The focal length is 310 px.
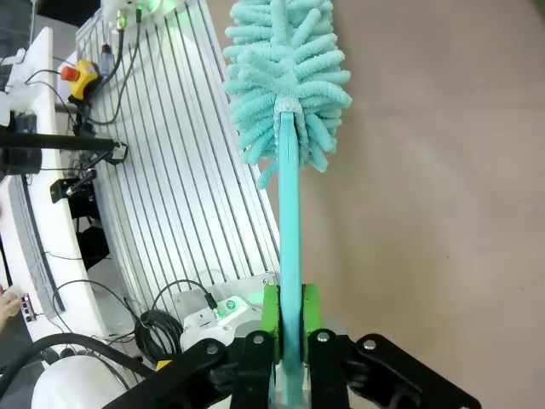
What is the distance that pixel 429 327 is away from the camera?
300mm

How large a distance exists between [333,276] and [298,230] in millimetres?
227

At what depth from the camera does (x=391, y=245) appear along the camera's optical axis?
0.311m

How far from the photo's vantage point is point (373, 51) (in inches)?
11.56

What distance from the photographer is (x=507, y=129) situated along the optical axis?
247mm

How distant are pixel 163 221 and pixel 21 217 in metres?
0.503

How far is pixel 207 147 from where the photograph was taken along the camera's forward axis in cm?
54.7

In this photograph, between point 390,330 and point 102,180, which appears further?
point 102,180

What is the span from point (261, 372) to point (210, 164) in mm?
491

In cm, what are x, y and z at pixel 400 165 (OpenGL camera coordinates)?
(13.4, 4.8, -29.9)

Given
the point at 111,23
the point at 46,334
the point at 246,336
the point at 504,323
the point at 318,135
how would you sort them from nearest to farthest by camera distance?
the point at 246,336, the point at 318,135, the point at 504,323, the point at 111,23, the point at 46,334

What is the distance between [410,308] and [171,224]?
0.465m

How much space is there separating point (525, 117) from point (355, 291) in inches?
10.94

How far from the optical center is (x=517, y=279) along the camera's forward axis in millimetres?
256

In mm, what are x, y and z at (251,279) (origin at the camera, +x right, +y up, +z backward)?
(-36, -120, -534)

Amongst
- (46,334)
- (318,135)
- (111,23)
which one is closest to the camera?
(318,135)

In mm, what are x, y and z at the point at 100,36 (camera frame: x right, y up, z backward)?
(-463, 476, -642)

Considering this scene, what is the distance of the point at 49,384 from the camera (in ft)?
0.695

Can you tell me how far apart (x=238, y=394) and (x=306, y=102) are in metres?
0.128

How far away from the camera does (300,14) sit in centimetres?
14.8

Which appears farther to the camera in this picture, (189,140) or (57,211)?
(57,211)

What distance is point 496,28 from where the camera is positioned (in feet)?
0.760
